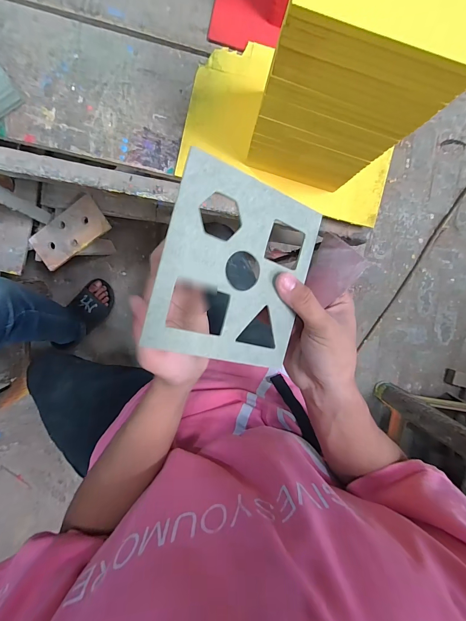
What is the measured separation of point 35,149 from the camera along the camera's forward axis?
0.429 metres

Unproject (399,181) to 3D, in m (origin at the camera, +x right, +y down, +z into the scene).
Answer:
(0.641, -0.497, 1.151)

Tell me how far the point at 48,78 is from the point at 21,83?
35 mm

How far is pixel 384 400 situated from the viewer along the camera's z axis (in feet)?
3.735

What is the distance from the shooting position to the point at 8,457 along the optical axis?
1077mm

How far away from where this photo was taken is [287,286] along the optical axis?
232mm

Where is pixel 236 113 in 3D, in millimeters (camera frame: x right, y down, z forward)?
(6, -291, 441)

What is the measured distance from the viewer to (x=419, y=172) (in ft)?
3.778

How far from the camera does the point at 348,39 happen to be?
0.203m

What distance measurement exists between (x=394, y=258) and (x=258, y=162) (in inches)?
38.27

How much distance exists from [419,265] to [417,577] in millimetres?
1225

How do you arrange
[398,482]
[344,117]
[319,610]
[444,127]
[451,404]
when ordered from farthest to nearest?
1. [444,127]
2. [451,404]
3. [398,482]
4. [344,117]
5. [319,610]

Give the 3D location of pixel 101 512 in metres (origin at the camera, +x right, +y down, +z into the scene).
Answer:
(-0.142, 0.219, 0.324)

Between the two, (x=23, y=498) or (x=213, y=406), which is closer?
(x=213, y=406)

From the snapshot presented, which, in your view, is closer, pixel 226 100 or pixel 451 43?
pixel 451 43

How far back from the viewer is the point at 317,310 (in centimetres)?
23.6

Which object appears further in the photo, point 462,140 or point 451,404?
point 462,140

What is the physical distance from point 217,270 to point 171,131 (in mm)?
323

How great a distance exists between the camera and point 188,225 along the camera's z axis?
200 millimetres

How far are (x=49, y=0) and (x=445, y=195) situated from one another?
52.37 inches

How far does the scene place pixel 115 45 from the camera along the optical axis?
0.418 meters

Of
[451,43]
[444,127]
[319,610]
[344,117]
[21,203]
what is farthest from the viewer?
[444,127]

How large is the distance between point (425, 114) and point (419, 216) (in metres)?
1.107
